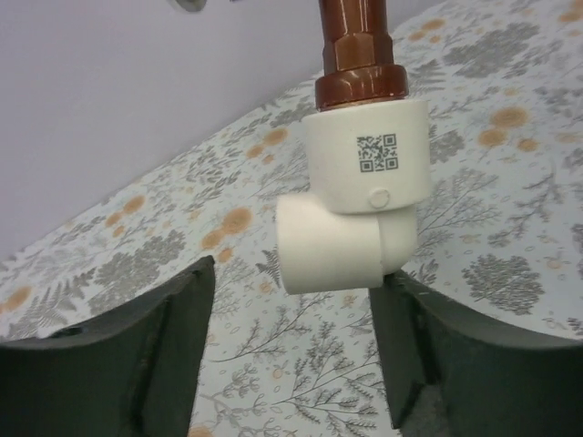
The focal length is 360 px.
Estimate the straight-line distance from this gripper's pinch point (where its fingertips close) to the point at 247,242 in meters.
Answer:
0.305

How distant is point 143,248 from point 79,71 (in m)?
0.275

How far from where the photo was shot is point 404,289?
0.351 ft

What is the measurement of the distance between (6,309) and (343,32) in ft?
2.116

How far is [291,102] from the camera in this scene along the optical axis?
62.6 centimetres

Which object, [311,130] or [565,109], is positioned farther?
[565,109]

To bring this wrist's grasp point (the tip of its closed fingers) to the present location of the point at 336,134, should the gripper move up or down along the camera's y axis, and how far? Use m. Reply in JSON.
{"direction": "up", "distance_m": 0.043}

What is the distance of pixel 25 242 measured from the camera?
61.9 cm

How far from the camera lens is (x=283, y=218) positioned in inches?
4.17

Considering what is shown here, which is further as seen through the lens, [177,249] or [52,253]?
[52,253]

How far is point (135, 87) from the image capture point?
558 mm

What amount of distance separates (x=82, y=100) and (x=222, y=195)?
260 mm

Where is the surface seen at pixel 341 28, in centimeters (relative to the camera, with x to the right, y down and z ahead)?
(1.3, -5.4, 10.1)

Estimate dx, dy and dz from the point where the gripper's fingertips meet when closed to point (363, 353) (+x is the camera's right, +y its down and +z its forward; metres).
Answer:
(0.060, 0.099, 0.166)

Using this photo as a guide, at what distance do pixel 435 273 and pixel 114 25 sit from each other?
53.5 cm

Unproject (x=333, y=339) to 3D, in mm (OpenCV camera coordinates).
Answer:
(34, 111, 332)

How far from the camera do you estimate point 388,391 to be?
121 mm

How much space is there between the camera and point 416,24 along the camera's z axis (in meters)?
0.659

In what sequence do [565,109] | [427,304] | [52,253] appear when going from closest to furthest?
[427,304]
[565,109]
[52,253]

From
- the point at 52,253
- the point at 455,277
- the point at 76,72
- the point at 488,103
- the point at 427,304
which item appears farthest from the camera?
the point at 52,253

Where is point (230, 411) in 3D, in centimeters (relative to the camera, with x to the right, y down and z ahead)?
(-6.1, 17.4, 32.1)

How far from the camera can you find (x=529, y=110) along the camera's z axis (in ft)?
1.408

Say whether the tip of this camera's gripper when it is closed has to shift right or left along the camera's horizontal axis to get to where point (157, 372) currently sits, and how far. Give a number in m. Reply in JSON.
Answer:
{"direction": "left", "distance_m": 0.032}

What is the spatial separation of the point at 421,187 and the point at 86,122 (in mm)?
601

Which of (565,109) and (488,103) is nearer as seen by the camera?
(565,109)

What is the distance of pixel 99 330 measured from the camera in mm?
76

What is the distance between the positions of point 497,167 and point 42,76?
0.609 m
